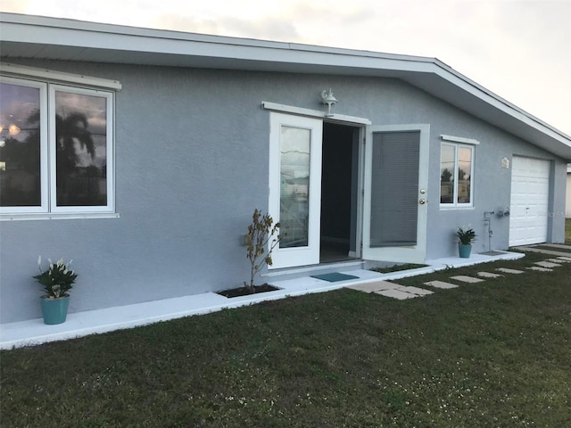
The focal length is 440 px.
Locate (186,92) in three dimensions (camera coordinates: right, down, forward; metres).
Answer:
(-1.09, -1.34, 4.83)

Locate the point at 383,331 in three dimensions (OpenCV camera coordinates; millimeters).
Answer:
(895, 1074, 4012)

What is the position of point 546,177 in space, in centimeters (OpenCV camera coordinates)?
(672, -93, 1128)

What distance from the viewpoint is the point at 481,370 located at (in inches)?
128

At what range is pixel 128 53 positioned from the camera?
4.11 meters

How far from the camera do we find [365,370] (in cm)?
320

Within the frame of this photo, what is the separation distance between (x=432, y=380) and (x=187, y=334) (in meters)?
1.99

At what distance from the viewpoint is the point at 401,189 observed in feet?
21.7

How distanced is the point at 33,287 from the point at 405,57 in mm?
5605

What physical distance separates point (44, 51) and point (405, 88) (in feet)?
18.1

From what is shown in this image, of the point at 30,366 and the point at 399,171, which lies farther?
the point at 399,171

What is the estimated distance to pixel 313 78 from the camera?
6027 mm

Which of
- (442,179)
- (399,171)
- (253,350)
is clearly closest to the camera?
(253,350)

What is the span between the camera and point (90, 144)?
428 centimetres

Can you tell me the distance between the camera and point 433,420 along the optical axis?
2.55 m

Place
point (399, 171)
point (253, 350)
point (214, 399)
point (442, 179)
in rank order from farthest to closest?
point (442, 179), point (399, 171), point (253, 350), point (214, 399)

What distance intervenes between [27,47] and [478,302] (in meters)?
5.17

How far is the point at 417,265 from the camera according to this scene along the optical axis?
7203 millimetres

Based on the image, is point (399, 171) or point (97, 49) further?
point (399, 171)

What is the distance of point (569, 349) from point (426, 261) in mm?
3958

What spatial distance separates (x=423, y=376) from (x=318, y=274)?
3.13m

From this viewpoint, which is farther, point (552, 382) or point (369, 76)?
point (369, 76)

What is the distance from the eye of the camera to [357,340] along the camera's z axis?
3.77 metres
